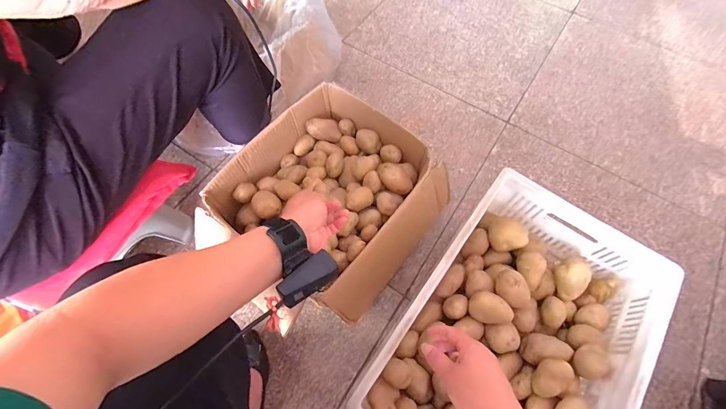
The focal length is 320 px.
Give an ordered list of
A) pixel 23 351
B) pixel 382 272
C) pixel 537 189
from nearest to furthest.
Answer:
pixel 23 351, pixel 537 189, pixel 382 272

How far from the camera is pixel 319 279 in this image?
364mm

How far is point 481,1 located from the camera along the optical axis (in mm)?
1238

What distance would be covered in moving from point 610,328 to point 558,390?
182mm

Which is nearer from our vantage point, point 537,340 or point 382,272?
point 537,340

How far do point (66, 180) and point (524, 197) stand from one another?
71.5 centimetres

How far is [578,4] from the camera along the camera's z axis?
4.096 ft

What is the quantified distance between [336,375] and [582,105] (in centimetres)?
105.5

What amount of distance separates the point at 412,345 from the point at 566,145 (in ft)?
2.526

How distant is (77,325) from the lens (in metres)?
0.246

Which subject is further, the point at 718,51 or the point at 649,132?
the point at 718,51

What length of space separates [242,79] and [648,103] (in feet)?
3.956

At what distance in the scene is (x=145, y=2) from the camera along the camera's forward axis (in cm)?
40.9

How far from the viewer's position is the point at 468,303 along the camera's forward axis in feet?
1.821

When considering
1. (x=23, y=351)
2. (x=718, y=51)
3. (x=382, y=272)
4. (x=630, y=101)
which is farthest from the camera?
(x=718, y=51)

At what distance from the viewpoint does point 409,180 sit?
0.710 metres

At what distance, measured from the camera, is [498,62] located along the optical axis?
1086mm

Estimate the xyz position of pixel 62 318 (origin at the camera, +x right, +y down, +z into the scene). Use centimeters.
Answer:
(-22.2, 8.4, 23.9)

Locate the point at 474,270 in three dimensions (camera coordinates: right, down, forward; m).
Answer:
(0.205, 0.121, 0.597)

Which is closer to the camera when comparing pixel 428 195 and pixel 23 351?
pixel 23 351

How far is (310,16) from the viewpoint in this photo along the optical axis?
0.858 meters

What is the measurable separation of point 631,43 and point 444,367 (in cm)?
138.0

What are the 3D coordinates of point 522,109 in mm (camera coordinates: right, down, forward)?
(495, -294, 1010)
